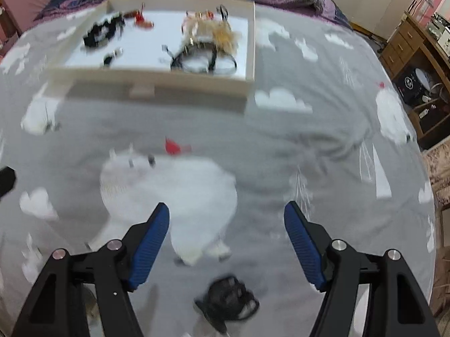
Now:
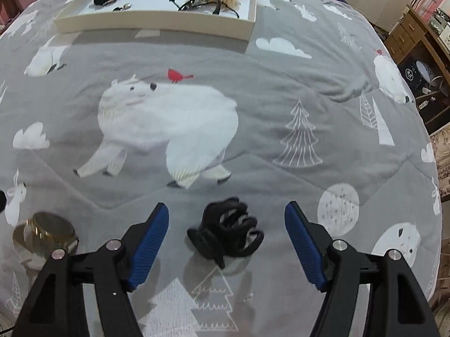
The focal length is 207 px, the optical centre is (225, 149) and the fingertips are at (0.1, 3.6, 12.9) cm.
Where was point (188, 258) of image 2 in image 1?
[196, 320]
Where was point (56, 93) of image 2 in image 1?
[55, 159]
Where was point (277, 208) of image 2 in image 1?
[274, 276]
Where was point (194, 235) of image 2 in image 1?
[200, 304]
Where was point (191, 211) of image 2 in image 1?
[197, 283]
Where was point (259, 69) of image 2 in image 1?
[258, 134]
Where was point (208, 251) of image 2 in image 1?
[213, 317]
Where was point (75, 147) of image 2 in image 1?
[82, 221]
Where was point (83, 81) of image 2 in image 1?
[80, 148]
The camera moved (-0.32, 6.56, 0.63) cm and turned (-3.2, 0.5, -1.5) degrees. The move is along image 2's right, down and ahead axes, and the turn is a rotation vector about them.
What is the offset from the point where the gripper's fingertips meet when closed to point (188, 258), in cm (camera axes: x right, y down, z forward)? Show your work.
Match in image 1: (196, 320)
Lens distortion: too large to triangulate
Estimated depth ≈ 14.9 cm
Right of the camera ≈ -3.0 cm
Down from the camera ≈ 8.9 cm
Offset = (right, down, depth) − fingertips = (-3.0, 8.9, 14.9) − (0.1, 3.6, 12.9) = (-3.1, 5.3, 2.0) cm
Between the fingers? no
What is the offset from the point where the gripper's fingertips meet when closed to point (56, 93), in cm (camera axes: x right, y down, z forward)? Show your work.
Match in image 1: (55, 159)
Lens distortion: too large to triangulate
Estimated depth ≈ 18.7 cm
Right of the camera ≈ -21.1 cm
Down from the camera ≈ -7.0 cm
Offset = (right, down, depth) − fingertips = (-21.1, -7.0, 18.7) − (0.1, 3.6, 12.9) = (-21.2, -10.6, 5.8) cm
Between the fingers? no
